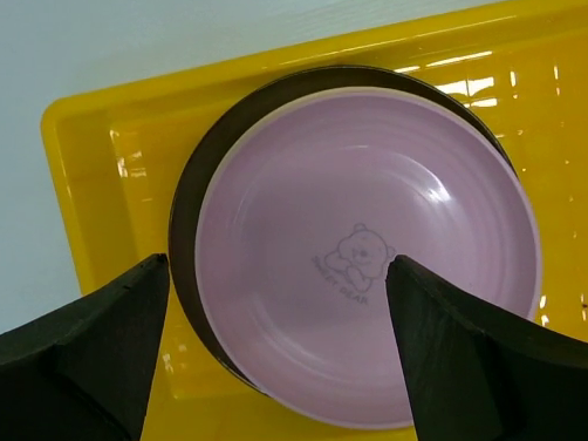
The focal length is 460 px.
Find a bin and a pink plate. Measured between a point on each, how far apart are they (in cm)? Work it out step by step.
Bin: at (79, 144), depth ≈ 29.5 cm
Pink plate: at (371, 262), depth ≈ 28.6 cm
Offset across the image ≈ 20.1 cm
Depth offset = 29.5 − 28.6 = 0.9 cm
Total distance = √(offset across the image² + depth offset²) = √(20.1² + 0.9²) = 20.1 cm
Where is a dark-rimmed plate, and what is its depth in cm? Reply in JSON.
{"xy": [190, 226], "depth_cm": 29.0}
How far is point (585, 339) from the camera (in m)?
0.317
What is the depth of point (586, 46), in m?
0.291
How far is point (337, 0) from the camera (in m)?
0.304
